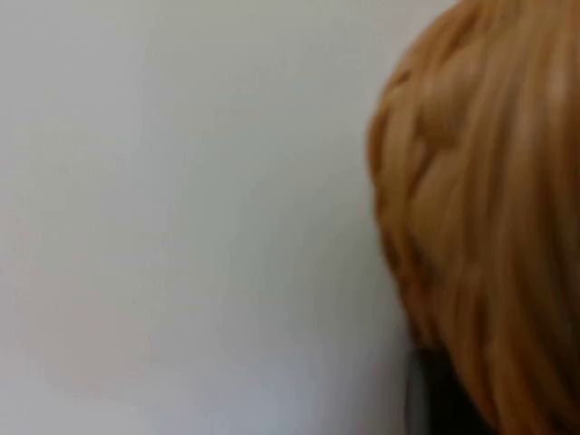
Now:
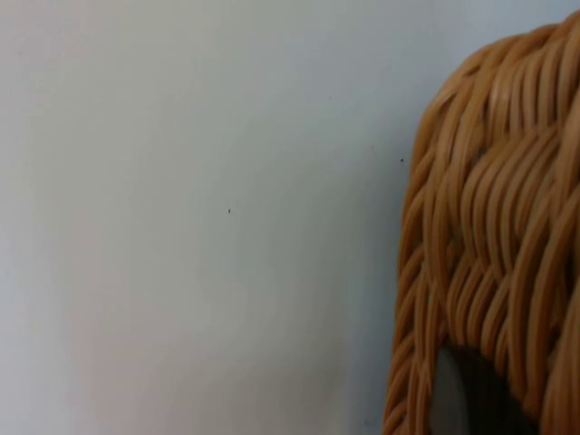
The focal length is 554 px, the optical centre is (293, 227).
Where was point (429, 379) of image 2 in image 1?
moved
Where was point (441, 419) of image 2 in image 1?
on the gripper
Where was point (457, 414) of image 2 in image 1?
on the gripper
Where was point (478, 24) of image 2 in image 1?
out of view
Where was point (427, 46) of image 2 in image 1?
out of view
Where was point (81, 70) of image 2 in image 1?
out of view
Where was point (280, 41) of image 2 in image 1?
out of view
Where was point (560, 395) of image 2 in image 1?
on the gripper
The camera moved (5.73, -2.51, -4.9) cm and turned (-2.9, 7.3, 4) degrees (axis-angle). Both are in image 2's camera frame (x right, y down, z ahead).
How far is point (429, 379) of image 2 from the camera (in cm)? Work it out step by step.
Match in image 1: it moved, so can't triangulate
Depth ~ 14.5 cm
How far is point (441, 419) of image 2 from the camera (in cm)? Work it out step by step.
Match in image 1: it moves with the camera, so can't triangulate
Depth ~ 11.4 cm
